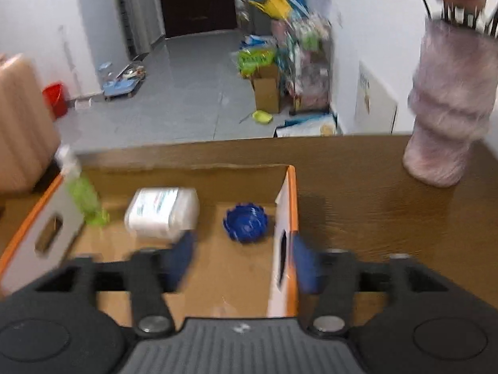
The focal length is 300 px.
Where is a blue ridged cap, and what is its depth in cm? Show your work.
Location: (245, 223)
Endpoints: (223, 225), (268, 220)
Size in pixels = √((268 − 223)² + (225 − 220)²) = 45 px
Physical size ≈ 5.4 cm
Distance = focal length × physical size / size in pixels = 300 × 5.4 / 45 = 36.0 cm
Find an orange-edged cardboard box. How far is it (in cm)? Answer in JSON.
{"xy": [293, 198], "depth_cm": 31.1}
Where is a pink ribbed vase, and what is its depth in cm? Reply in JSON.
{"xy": [451, 114], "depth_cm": 31.5}
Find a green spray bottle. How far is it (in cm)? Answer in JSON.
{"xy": [83, 194], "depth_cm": 35.8}
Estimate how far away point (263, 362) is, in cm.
4.9
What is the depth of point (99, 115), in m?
2.452
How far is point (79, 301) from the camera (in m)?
0.062
